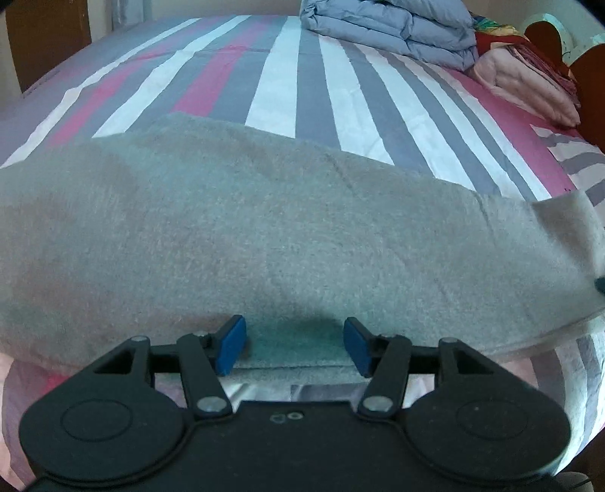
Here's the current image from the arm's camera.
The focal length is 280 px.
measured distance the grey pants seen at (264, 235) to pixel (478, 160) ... 31.9cm
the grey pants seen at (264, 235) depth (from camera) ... 18.7cm
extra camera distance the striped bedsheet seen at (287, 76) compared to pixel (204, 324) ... 21.7cm
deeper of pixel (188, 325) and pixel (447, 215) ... pixel (447, 215)
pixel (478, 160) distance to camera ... 30.7cm
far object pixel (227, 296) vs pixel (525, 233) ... pixel (525, 233)
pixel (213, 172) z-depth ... 21.3cm
